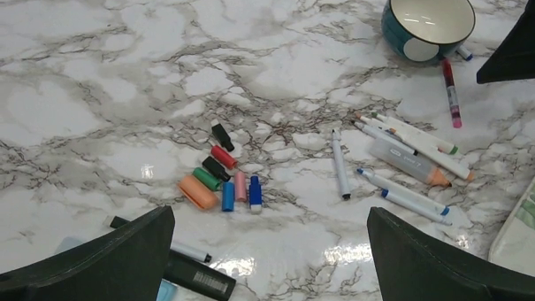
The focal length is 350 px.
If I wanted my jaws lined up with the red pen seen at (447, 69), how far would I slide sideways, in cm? Relative to the jaws, the side-to-side position of the red pen seen at (447, 69) is 22.7 cm to the right.
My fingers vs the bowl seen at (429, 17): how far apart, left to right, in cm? For the fingers to line up with the bowl, the hand should shift 20.4 cm to the right.
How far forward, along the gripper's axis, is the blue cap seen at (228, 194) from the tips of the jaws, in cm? In the pointing direction, the distance still to close between the jaws and the blue cap seen at (228, 194) is 13.6 cm.
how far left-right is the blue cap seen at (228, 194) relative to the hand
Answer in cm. The off-center distance of the blue cap seen at (228, 194) from the gripper centerline is 5.4 cm to the left.
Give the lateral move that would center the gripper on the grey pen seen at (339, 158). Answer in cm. The sideways correction needed to align the end effector with the grey pen seen at (339, 158) is 6.8 cm to the right.
